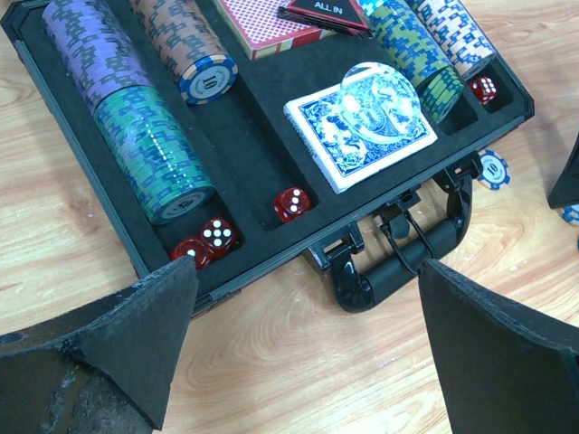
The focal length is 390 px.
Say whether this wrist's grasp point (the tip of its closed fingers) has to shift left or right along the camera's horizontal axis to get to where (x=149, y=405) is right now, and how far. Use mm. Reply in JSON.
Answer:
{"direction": "left", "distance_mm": 45}

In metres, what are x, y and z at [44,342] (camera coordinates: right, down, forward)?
(-0.044, 0.023, 0.072)

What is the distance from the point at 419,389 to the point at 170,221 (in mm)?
203

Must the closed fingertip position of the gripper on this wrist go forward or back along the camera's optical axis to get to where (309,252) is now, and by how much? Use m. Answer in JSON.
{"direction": "forward", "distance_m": 0.082}

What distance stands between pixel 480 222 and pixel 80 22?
0.32m

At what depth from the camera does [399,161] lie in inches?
10.22

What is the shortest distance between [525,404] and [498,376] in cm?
1.1

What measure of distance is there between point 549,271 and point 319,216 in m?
0.24

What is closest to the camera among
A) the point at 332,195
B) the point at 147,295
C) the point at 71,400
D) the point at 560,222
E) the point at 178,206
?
the point at 71,400

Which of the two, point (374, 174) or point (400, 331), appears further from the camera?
point (400, 331)

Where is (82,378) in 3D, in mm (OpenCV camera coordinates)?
(-39, 31, 76)

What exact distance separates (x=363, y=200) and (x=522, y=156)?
0.22 metres

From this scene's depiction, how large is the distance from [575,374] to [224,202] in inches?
7.37

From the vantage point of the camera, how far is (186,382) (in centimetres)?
23.7

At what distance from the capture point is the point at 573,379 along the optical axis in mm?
62

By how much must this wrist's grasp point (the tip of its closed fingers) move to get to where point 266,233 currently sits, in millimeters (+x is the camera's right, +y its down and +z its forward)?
(-20, -9, 75)

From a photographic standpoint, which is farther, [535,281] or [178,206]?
[535,281]

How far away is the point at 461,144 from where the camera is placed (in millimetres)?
281

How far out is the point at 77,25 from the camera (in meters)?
0.22

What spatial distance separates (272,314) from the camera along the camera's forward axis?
26.2 cm

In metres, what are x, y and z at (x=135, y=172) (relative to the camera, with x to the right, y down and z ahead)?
(-0.080, -0.023, 0.209)

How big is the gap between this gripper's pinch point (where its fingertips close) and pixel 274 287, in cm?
12.4

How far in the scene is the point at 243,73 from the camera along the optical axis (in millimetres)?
255

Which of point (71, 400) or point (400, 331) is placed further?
point (400, 331)

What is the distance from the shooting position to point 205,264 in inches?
8.59

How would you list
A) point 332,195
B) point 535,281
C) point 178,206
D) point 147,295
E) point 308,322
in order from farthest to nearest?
point 535,281, point 308,322, point 332,195, point 178,206, point 147,295

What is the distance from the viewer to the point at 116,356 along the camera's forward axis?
3.47 inches
